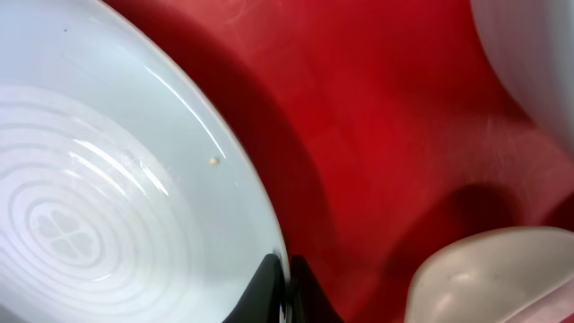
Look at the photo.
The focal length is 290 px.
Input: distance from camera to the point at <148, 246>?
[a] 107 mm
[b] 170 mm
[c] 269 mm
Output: a
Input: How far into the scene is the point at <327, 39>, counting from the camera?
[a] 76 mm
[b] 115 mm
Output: a
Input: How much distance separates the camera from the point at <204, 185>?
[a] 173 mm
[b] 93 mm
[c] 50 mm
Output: b
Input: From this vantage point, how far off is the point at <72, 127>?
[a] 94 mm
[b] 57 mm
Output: a
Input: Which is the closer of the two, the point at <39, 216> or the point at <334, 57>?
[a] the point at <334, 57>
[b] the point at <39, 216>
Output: a
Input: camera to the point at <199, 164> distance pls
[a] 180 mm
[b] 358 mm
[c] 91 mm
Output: c
